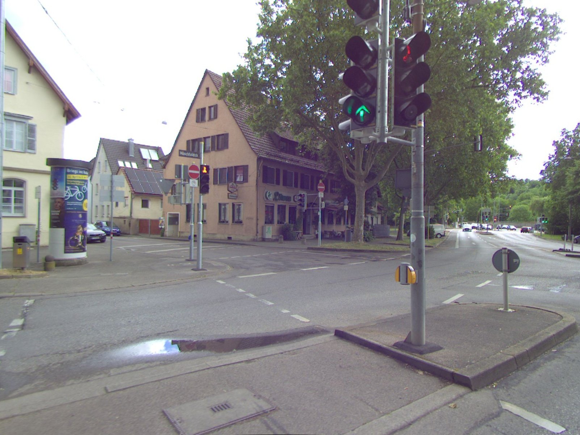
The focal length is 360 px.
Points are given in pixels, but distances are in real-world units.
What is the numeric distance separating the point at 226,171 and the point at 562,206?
6465cm

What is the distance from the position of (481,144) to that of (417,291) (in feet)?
74.8

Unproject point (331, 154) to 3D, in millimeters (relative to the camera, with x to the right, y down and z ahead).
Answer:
(3710, -5419, 32452)

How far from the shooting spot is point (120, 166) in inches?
1561

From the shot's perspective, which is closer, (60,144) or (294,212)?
(60,144)

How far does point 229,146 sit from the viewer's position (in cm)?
2964

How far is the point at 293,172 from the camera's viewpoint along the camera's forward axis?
32.3 m

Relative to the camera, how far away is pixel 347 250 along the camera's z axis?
65.4 feet

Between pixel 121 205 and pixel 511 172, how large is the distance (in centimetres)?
4694

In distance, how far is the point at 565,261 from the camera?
16.2 m

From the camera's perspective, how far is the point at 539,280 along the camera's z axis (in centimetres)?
1066

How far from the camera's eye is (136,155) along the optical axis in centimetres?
4912

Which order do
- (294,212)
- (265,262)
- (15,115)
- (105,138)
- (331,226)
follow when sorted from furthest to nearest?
(105,138)
(331,226)
(294,212)
(15,115)
(265,262)

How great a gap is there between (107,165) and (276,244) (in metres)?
33.1

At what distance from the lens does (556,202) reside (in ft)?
215

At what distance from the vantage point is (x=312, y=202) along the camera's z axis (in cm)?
3482

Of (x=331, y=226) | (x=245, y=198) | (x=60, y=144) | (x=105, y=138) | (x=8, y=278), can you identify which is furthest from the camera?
(x=105, y=138)

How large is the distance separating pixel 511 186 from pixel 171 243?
42493 mm

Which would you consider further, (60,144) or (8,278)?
(60,144)

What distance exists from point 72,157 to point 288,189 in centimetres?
1964

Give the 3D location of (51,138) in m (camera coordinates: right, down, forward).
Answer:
(-14.83, -4.70, 21.83)

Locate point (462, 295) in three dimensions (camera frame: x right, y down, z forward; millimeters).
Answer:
(3795, 1659, 7953)

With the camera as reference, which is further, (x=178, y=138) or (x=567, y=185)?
(x=567, y=185)
